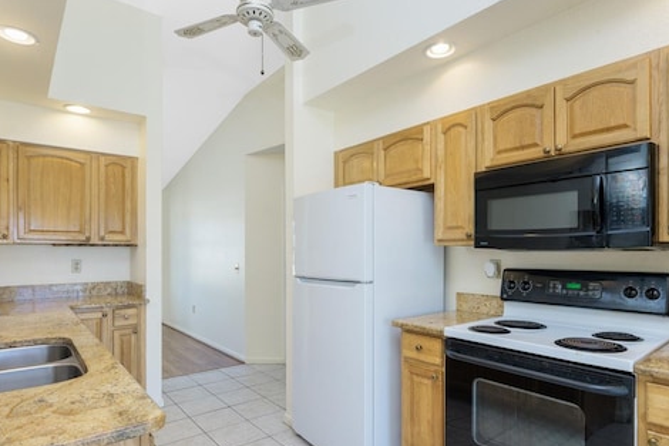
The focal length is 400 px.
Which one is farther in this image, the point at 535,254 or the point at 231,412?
the point at 231,412

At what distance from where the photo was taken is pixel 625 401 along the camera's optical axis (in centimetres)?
135

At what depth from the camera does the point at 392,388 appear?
2.31m

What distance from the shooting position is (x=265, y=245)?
4699 mm

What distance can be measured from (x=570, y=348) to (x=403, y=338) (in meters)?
0.89

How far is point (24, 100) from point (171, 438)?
8.71ft

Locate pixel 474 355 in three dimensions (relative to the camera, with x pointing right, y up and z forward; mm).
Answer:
(637, -606, 1796)

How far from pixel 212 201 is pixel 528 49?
4.19 m

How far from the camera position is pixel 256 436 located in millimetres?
2722

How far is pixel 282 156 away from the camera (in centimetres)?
477

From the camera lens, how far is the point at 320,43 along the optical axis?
3.00m

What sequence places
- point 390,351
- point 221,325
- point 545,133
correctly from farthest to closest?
point 221,325, point 390,351, point 545,133

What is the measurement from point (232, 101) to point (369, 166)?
2.72 m

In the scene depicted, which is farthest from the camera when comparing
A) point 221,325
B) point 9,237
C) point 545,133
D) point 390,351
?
point 221,325

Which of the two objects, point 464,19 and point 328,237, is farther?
point 328,237

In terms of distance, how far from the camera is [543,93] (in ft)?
6.49

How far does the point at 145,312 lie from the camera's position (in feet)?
10.6

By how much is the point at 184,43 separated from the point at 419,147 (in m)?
2.52

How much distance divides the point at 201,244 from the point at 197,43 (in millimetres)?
2807

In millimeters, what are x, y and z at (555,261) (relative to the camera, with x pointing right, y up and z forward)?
(1166, -209, 2126)

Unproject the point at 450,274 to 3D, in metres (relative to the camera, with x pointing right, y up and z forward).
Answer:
(0.76, -0.34, 2.64)

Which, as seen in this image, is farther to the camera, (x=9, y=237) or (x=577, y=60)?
(x=9, y=237)

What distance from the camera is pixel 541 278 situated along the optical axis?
2.12m
